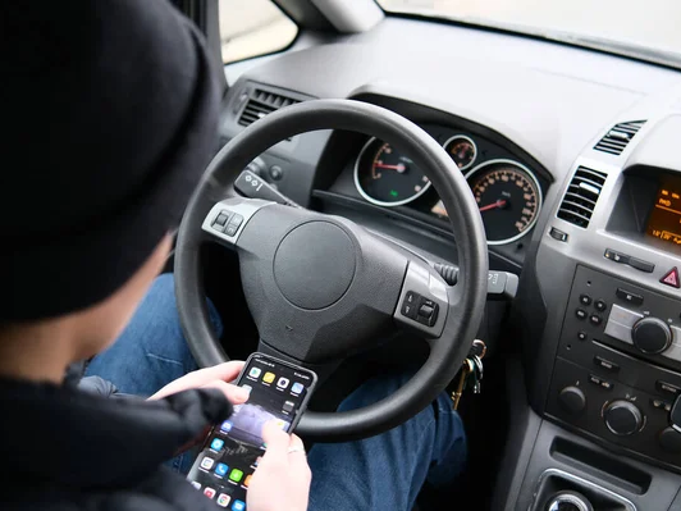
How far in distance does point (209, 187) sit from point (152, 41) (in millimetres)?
728

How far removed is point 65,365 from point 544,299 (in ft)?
2.97

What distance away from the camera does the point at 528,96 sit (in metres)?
1.44

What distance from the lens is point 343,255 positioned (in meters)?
1.05

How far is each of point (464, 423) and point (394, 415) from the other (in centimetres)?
61

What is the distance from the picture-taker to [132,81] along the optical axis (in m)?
0.42

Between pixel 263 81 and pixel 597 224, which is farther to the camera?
pixel 263 81

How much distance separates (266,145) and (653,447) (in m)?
0.84

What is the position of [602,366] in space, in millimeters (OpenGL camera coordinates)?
(455, -194, -1208)

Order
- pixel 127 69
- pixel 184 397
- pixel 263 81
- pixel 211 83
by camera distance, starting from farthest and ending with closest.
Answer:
pixel 263 81 → pixel 184 397 → pixel 211 83 → pixel 127 69

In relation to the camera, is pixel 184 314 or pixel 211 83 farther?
pixel 184 314

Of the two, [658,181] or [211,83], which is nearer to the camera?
[211,83]

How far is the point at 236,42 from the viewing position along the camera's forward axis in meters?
1.98

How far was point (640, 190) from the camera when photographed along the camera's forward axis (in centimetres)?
121

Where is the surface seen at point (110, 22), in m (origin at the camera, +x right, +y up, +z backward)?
(-0.13, 0.14, -0.41)

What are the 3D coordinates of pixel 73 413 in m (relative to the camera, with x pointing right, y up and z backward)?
(-0.18, -0.11, -0.48)

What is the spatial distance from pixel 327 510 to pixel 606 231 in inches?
25.0

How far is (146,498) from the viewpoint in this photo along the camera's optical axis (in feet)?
1.76

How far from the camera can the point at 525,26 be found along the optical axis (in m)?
1.67

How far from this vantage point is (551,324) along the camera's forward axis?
1.24m

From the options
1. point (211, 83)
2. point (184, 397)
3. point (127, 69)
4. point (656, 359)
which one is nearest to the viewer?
point (127, 69)

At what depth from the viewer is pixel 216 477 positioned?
2.82ft

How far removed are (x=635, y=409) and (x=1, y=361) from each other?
105 centimetres
